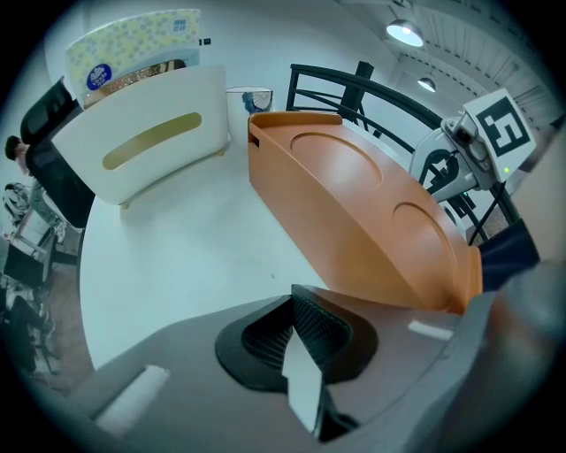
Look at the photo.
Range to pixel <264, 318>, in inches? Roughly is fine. 3 inches
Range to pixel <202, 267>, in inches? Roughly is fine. 6 inches
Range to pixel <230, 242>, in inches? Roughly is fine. 7 inches
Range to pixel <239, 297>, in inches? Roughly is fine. 6 inches
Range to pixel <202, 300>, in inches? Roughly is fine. 5 inches
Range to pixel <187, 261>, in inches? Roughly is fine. 6 inches
